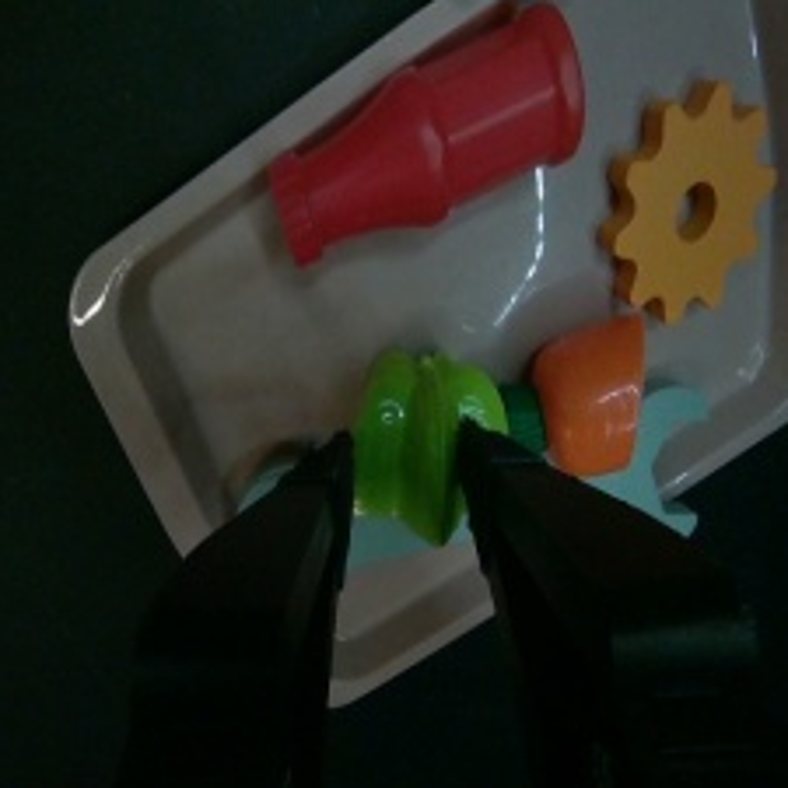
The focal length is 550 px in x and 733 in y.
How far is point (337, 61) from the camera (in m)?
0.15
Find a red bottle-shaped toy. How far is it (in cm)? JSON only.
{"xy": [443, 131], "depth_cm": 13.1}
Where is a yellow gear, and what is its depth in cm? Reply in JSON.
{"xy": [691, 194], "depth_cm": 17.4}
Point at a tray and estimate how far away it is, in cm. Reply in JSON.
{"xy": [197, 330], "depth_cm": 16.3}
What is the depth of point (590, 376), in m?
0.16
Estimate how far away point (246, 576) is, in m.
0.08
